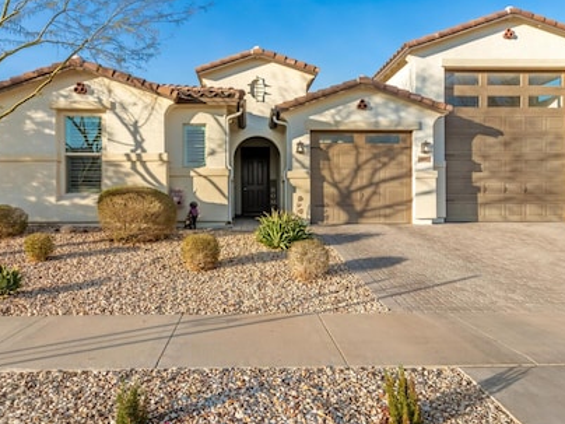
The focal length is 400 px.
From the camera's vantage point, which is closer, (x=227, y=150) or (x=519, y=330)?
(x=519, y=330)

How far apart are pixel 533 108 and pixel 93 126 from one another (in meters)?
13.9

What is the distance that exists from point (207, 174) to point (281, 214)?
320cm

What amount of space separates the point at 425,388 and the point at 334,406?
2.98 feet

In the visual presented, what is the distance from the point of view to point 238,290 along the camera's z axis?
6424mm

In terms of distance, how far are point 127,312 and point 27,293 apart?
6.29ft

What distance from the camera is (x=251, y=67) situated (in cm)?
1515

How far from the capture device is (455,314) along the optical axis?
5.78 m

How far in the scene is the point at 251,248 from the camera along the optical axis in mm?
8616

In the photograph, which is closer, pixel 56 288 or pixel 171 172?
pixel 56 288

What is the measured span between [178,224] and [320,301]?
636 centimetres

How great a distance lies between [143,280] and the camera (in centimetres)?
674

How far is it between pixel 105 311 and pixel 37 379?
2.06 meters

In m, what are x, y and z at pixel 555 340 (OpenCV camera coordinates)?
(3.12, 1.47, 4.86)

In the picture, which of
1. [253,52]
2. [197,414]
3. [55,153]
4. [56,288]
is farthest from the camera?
[253,52]

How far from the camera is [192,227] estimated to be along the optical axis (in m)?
11.1

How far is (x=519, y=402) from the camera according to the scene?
344cm

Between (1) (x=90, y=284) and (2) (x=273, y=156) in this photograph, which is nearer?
(1) (x=90, y=284)

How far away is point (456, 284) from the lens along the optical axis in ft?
23.5

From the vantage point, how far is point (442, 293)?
6713mm

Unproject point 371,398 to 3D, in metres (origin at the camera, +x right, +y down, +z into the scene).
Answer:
(0.72, 1.52, 3.40)

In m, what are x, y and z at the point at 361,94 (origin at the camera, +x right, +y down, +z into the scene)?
(2.39, -3.63, 12.43)

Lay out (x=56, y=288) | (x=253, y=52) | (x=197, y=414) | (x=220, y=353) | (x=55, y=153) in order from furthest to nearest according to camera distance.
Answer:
(x=253, y=52) > (x=55, y=153) > (x=56, y=288) > (x=220, y=353) > (x=197, y=414)
